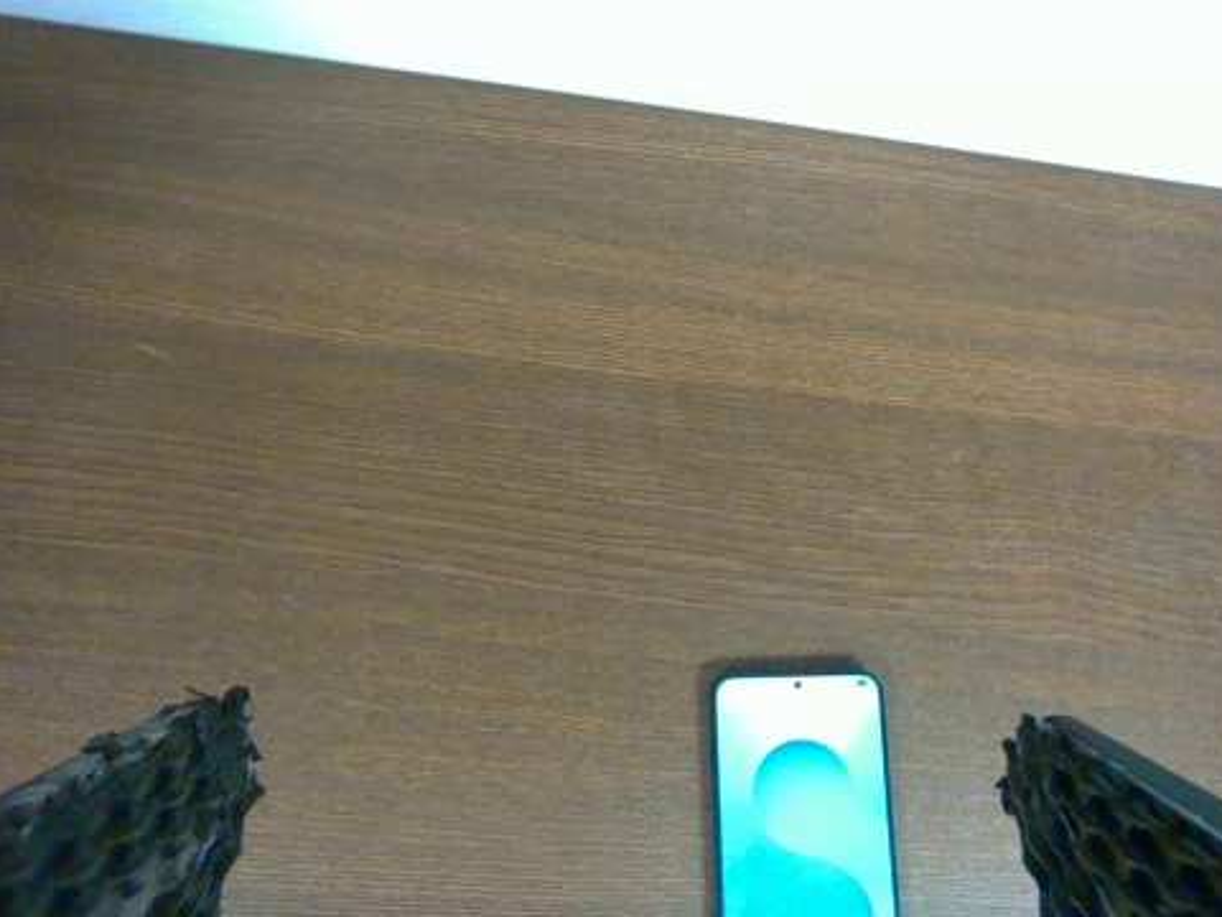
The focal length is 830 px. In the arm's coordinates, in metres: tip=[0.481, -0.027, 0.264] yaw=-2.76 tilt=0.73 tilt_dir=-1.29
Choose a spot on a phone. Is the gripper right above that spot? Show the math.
Phone: at (800, 722)
Going straight down, the gripper lands at: (585, 704)
Error right in the picture: about 0.092 m
Error up in the picture: about -0.007 m
Picture right, in the arm's axes = (cos(yaw), sin(yaw)) = (cos(-2.76), sin(-2.76)) = (-0.928, -0.372)
Picture up, in the arm's axes = (-sin(yaw), cos(yaw)) = (0.372, -0.928)
Move = error right * picture right + error up * picture up = 0.092 * (-0.928, -0.372) + (-0.007) * (0.372, -0.928) = (-0.088, -0.028) m
New position = tip + move = (0.481, -0.027) + (-0.088, -0.028) = (0.393, -0.055) m
Length of the move = sqrt((-0.088)^2 + (-0.028)^2) = 0.092 m
Lined up (within 0.02 m)? 0.092 >= 0.02, so no
